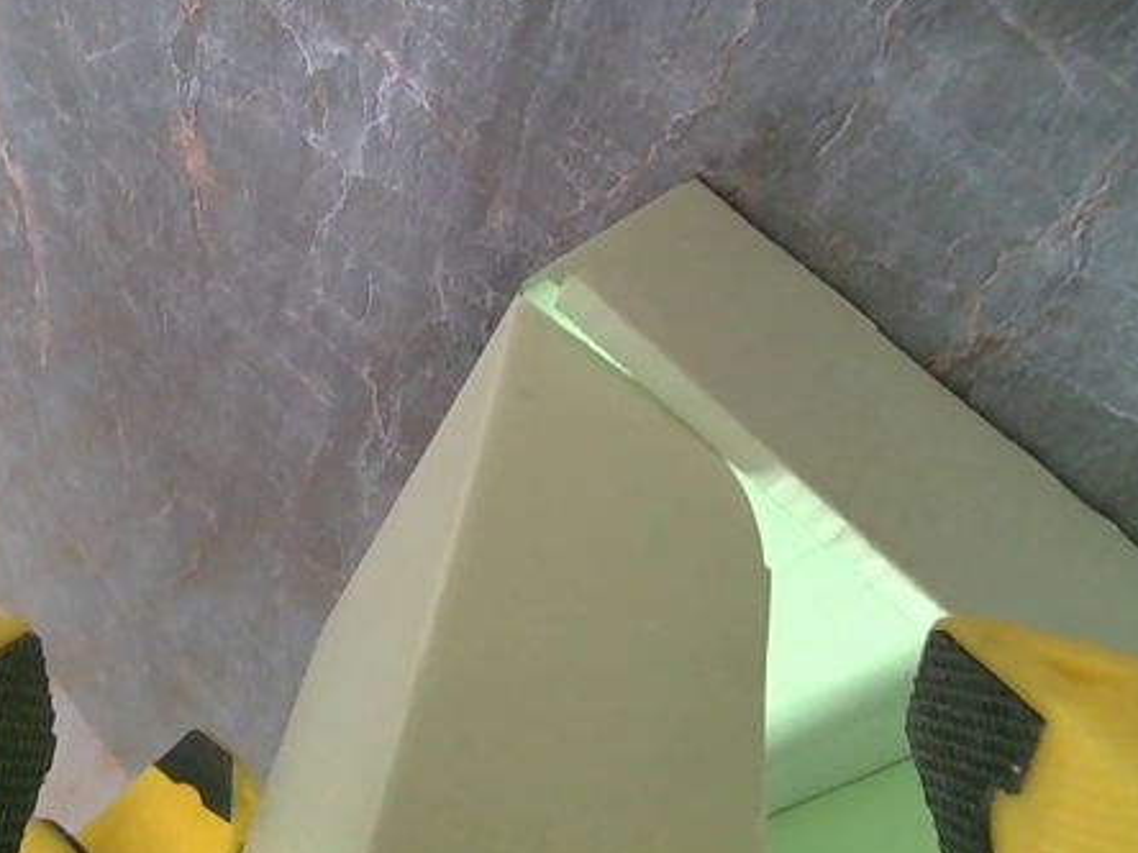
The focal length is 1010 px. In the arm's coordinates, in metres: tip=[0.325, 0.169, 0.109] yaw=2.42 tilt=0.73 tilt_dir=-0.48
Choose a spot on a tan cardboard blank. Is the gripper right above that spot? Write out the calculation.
Tan cardboard blank: pixel (524, 726)
Where the gripper would land: (878, 250)
Gap right in the picture ≈ 0.002 m
Gap up in the picture ≈ -0.014 m
Picture right, in the arm's axes = (cos(yaw), sin(yaw)) = (cos(2.42), sin(2.42)) = (-0.751, 0.661)
Picture up, in the arm's axes = (-sin(yaw), cos(yaw)) = (-0.661, -0.751)
Move = gap right × picture right + gap up × picture up = 0.002 × (-0.751, 0.661) + (-0.014) × (-0.661, -0.751) = (0.008, 0.012) m
Target = tip + move = (0.325, 0.169) + (0.008, 0.012) = (0.333, 0.181) m
Distance to move = √(0.008² + 0.012²) = 0.014 m
Lined up (within 0.02 m)? 0.014 < 0.02, so yes
